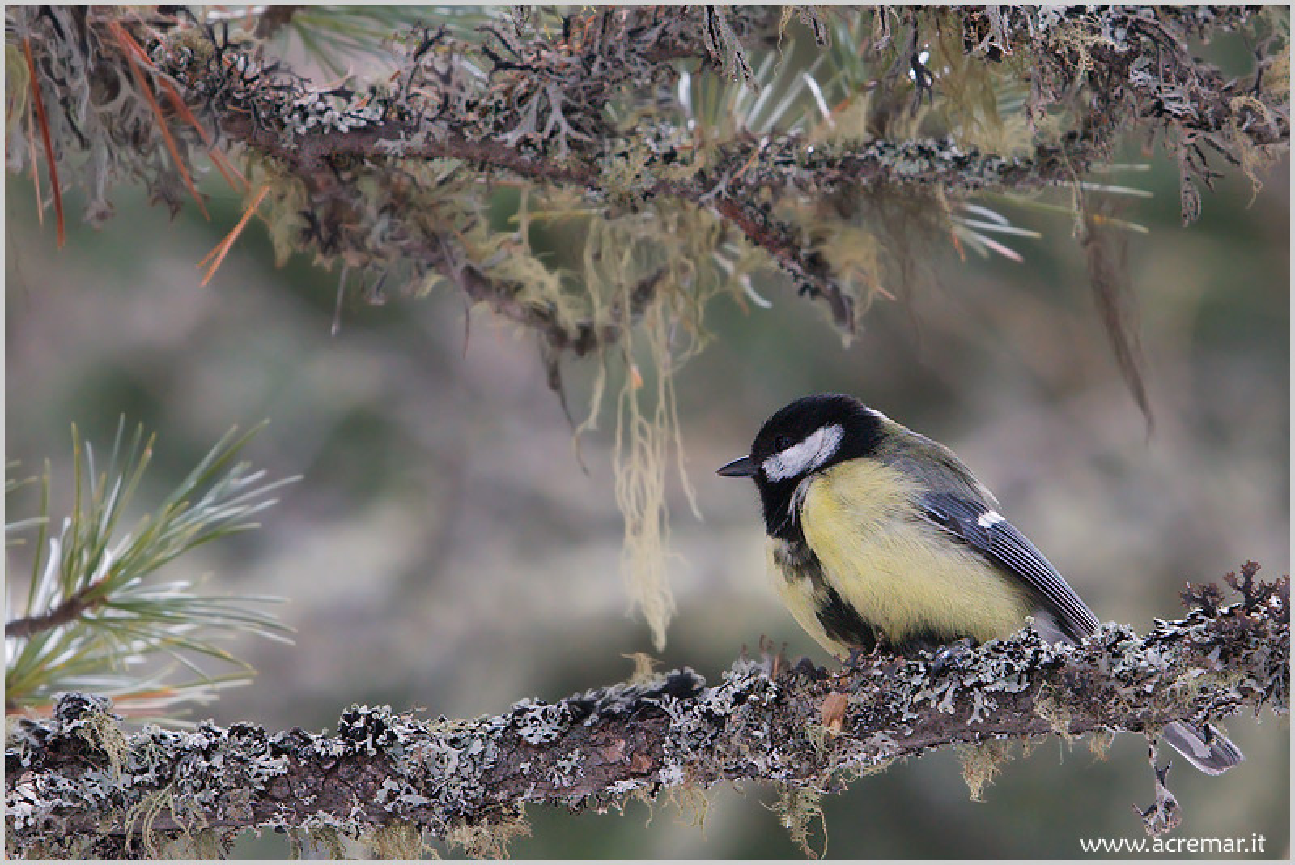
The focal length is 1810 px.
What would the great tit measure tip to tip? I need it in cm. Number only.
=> 13.2
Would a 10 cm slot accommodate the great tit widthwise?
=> Yes
